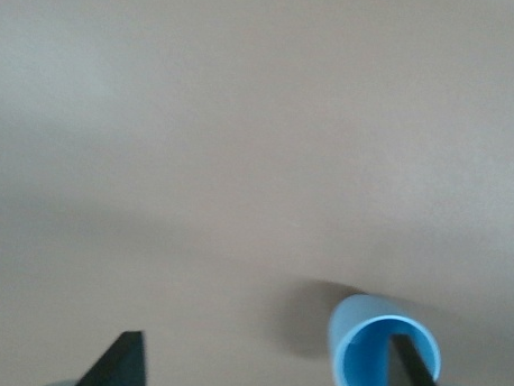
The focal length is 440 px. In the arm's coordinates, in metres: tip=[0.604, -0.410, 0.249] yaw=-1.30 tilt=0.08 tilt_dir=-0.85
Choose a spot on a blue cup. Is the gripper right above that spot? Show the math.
Blue cup: at (363, 321)
Spot straight below the gripper: (264, 249)
Error right in the picture ~ 0.071 m
Error up in the picture ~ -0.039 m
Picture right, in the arm's axes = (cos(yaw), sin(yaw)) = (cos(-1.30), sin(-1.30)) = (0.267, -0.964)
Picture up, in the arm's axes = (-sin(yaw), cos(yaw)) = (0.964, 0.267)
Move = error right * picture right + error up * picture up = 0.071 * (0.267, -0.964) + (-0.039) * (0.964, 0.267) = (-0.019, -0.079) m
Goal = tip + move = (0.604, -0.410) + (-0.019, -0.079) = (0.585, -0.489) m
Length of the move = sqrt((-0.019)**2 + (-0.079)**2) = 0.081 m
Lined up (within 0.02 m)? 0.081 >= 0.02, so no
